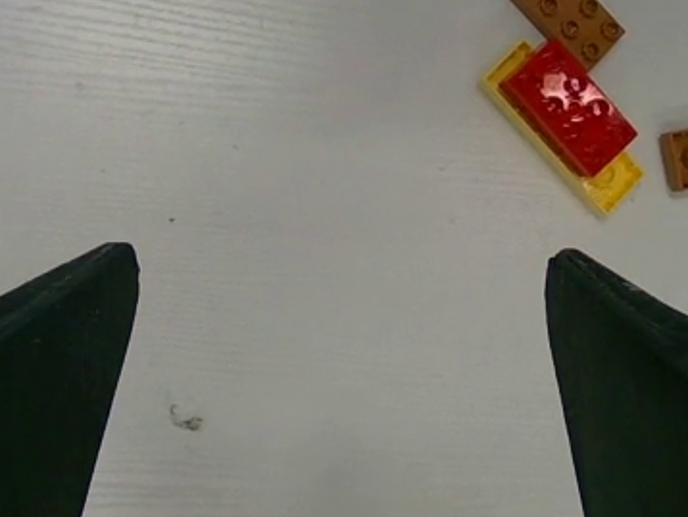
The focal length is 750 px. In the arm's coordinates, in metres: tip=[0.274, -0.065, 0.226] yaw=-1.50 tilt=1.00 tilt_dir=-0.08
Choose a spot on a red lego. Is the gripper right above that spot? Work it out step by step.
Red lego: at (552, 89)
Going straight down, the gripper lands at: (252, 257)
Gap right in the image ≈ 0.138 m
Gap up in the image ≈ 0.080 m
Image right, in the arm's axes = (cos(yaw), sin(yaw)) = (cos(-1.50), sin(-1.50)) = (0.071, -0.997)
Image up, in the arm's axes = (-sin(yaw), cos(yaw)) = (0.997, 0.071)
Move = gap right · image right + gap up · image up = 0.138 · (0.071, -0.997) + 0.080 · (0.997, 0.071) = (0.090, -0.132) m
New position = tip + move = (0.274, -0.065) + (0.090, -0.132) = (0.364, -0.197) m
Distance to move = √(0.090² + (-0.132)²) = 0.160 m
Lined up (within 0.02 m)? 0.160 ≥ 0.02, so no
